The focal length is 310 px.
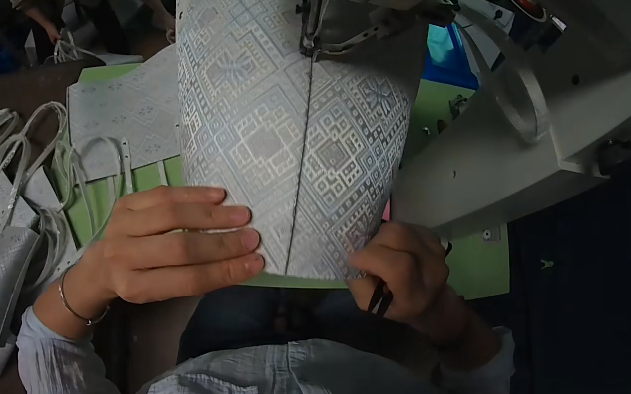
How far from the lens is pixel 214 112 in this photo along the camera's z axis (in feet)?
0.64

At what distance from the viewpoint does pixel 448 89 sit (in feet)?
2.58

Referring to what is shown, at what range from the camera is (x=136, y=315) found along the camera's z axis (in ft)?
3.94

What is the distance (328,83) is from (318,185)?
0.07 metres

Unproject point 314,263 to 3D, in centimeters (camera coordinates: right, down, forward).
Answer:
(0.0, 4.4, 20.0)

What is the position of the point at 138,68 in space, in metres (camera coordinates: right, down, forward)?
(-0.450, -0.336, 0.647)

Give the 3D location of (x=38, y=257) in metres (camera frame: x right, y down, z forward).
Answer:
(-0.590, 0.145, 0.455)

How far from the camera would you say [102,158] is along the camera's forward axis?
0.58m

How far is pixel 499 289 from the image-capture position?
69.2 centimetres

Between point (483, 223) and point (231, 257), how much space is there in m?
0.74

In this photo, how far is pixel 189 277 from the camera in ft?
0.54

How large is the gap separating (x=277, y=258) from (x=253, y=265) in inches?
0.64

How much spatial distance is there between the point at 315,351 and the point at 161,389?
0.666 feet

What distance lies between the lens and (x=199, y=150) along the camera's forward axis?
0.20 m

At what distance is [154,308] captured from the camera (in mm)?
1270

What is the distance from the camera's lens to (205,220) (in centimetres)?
17.4

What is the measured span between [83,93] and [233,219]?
2.302 feet
